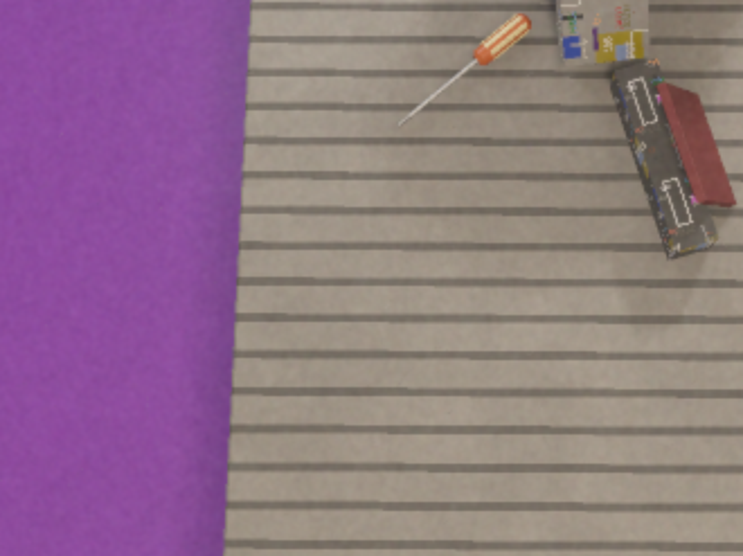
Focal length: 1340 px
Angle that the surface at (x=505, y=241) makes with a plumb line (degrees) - 90°
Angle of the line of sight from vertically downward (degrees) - 10°
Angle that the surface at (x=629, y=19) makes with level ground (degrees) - 50°
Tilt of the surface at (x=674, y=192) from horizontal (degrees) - 0°
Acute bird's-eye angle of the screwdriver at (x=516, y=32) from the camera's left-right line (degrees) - 40°
